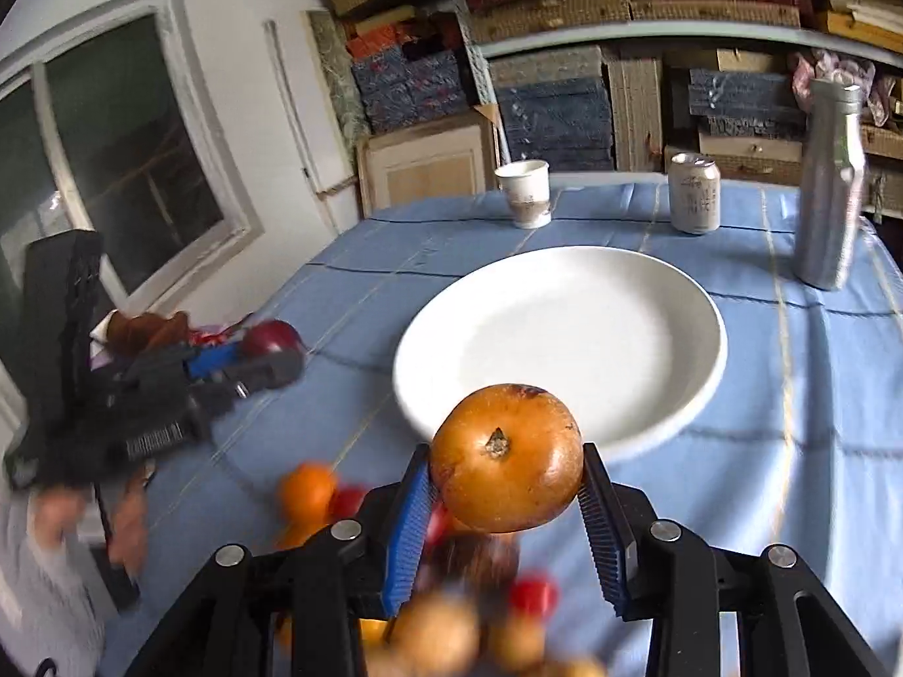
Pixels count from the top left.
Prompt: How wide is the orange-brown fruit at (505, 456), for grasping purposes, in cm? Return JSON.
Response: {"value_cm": 4.1}

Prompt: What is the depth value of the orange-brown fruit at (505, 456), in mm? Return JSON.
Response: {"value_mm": 102}

